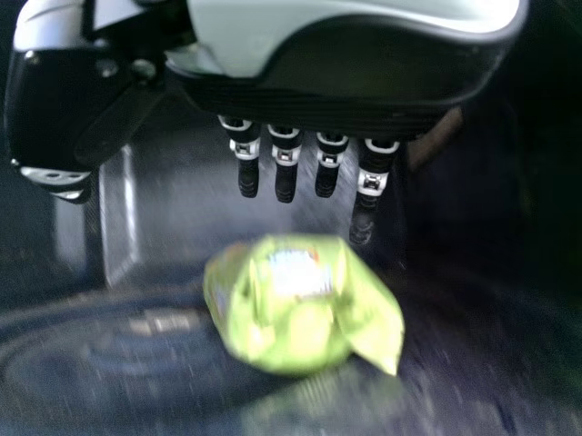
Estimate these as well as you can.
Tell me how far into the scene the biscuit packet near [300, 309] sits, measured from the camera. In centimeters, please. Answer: 10.1 cm.
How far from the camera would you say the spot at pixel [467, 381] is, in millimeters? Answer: 67 mm.
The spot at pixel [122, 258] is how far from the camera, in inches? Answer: 11.9 in.
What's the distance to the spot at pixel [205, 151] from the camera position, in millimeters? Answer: 317 mm.
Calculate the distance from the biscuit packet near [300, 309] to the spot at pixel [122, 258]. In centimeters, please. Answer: 27.2 cm.
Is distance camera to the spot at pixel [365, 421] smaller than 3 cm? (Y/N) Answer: N.
